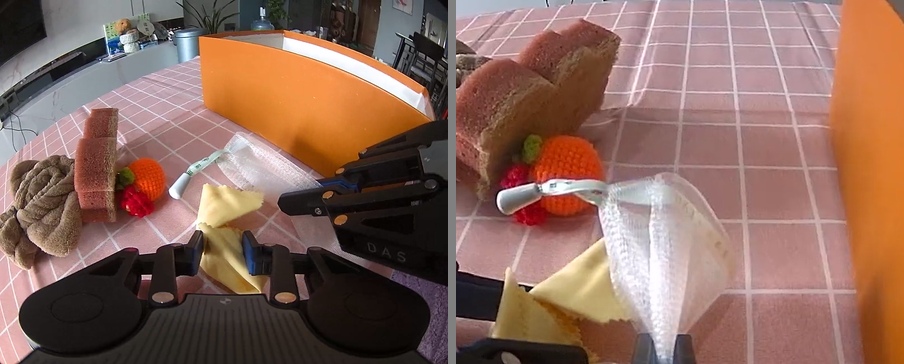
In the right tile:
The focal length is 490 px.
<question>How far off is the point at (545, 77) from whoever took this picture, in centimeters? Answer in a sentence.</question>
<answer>The estimated depth of the point at (545, 77) from the camera is 25.2 cm.</answer>
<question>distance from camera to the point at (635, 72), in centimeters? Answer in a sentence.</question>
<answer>The depth of the point at (635, 72) is 39.2 cm.</answer>
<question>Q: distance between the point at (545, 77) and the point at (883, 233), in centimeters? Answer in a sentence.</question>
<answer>The segment joining the point at (545, 77) and the point at (883, 233) has a length of 18.4 cm.</answer>
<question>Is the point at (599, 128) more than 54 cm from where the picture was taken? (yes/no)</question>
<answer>No.</answer>
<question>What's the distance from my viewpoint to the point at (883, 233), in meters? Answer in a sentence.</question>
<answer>The z-distance from the camera to the point at (883, 233) is 0.181 m.</answer>
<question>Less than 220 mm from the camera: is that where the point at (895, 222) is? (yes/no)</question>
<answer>Yes.</answer>
